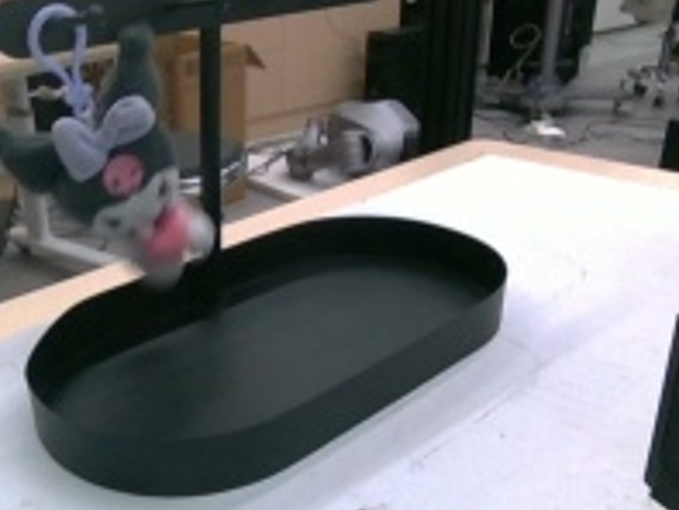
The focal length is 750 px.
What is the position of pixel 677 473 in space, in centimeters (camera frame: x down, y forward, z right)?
(2.8, 9.9, 4.1)

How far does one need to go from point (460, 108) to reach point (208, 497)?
170.7cm

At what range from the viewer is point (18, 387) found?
37.1 cm

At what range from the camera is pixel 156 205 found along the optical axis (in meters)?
0.345

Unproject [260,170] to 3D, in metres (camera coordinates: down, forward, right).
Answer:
(-0.306, 2.739, -0.299)

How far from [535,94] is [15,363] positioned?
11.958ft

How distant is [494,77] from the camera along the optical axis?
12.800ft

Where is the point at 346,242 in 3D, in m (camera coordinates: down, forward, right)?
(-0.008, 0.532, 0.002)

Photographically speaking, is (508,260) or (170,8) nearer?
(170,8)

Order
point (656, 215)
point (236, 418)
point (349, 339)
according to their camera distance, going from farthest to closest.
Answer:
point (656, 215)
point (349, 339)
point (236, 418)

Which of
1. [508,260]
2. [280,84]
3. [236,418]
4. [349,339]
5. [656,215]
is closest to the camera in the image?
[236,418]

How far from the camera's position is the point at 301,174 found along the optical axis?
2.688m

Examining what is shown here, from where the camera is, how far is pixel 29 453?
1.057 ft

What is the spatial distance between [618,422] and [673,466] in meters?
0.287

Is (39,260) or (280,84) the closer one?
(39,260)

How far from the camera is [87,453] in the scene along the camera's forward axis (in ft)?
0.978

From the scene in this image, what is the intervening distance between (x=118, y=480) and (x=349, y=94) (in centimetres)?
322.9

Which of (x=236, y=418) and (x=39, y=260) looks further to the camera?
(x=39, y=260)

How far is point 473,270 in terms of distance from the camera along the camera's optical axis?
0.496m

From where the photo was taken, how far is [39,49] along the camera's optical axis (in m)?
0.309

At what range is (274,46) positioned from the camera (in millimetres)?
3038

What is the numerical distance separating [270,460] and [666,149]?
2.195 m

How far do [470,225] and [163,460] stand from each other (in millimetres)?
366
